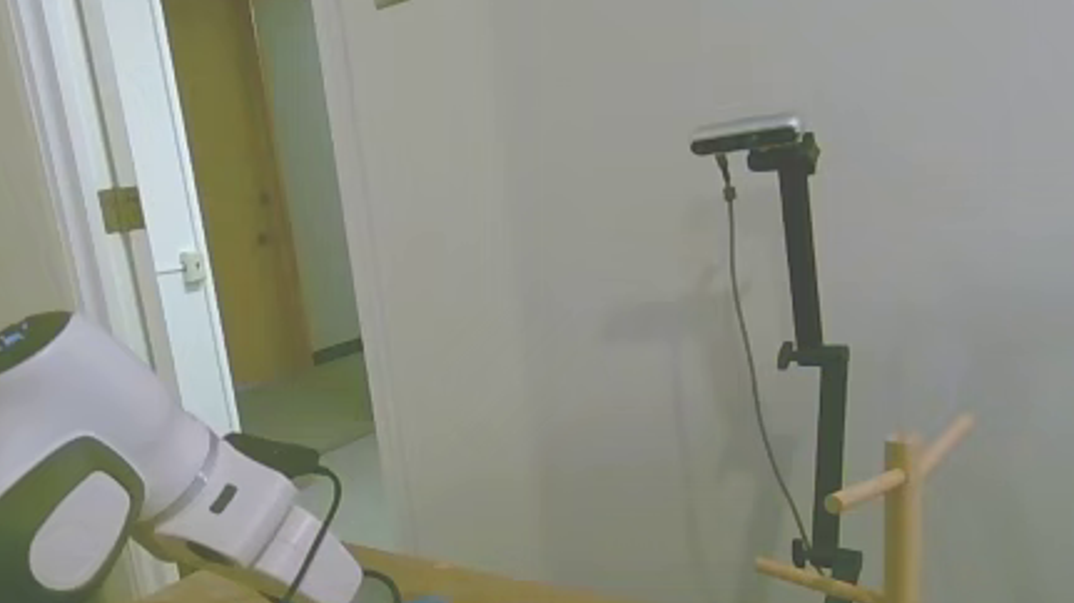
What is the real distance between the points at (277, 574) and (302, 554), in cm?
2.1
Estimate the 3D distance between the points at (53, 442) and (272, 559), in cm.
15.2
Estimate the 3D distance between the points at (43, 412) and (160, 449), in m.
0.078
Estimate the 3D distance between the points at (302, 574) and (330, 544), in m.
0.027
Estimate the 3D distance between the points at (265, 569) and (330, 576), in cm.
4.7
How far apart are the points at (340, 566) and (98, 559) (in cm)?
15.9
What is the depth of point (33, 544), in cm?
53.0
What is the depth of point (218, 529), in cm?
61.4
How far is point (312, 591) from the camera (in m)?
0.635
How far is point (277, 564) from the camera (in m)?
0.621
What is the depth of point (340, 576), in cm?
65.0
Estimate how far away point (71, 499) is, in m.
0.542
